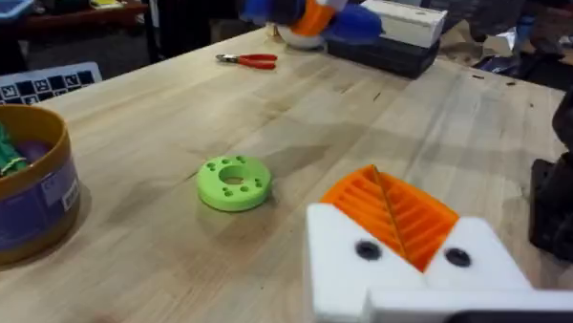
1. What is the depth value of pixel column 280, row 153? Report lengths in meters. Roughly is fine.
0.50 meters
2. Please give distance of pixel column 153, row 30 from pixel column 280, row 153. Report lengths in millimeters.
2905 millimeters
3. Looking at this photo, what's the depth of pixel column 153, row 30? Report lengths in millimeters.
2949 millimeters
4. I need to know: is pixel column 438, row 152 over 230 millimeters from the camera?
Yes
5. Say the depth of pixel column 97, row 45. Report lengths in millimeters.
3445 millimeters
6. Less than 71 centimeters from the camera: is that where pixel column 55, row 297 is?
Yes
